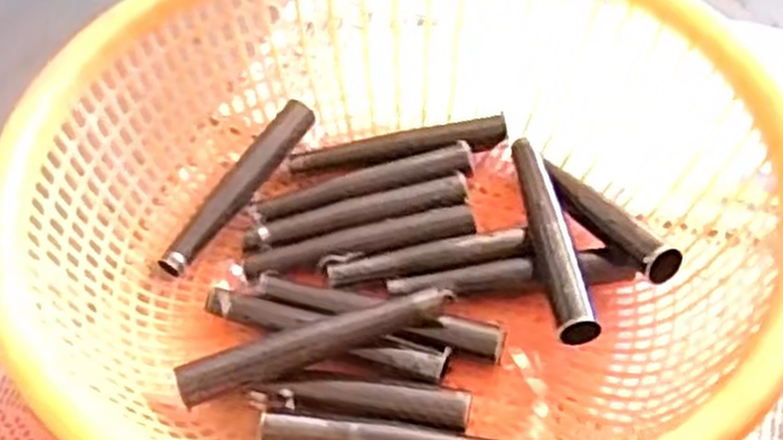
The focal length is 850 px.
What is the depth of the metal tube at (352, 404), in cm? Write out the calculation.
Edges: (262, 385), (469, 414)
Physical size ≈ 11.4 cm
Apparent size = √((469 − 262)² + (414 − 385)²) = 209 px
Distance from the camera = focal length × physical size / apparent size = 850 × 11.4 / 209 = 46.4 cm
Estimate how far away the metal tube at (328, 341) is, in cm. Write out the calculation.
Edges: (177, 390), (451, 296)
Physical size ≈ 15.9 cm
Apparent size = √((451 − 177)² + (390 − 296)²) = 290 px
Distance from the camera = focal length × physical size / apparent size = 850 × 15.9 / 290 = 46.6 cm
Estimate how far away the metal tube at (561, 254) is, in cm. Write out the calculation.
Edges: (517, 139), (582, 344)
Physical size ≈ 12.6 cm
Apparent size = √((582 − 517)² + (344 − 139)²) = 215 px
Distance from the camera = focal length × physical size / apparent size = 850 × 12.6 / 215 = 49.8 cm
